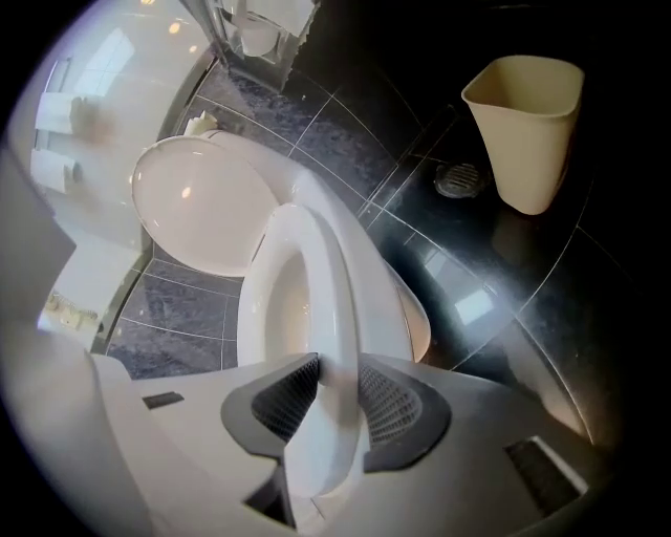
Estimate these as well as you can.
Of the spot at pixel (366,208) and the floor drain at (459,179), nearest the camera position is the floor drain at (459,179).
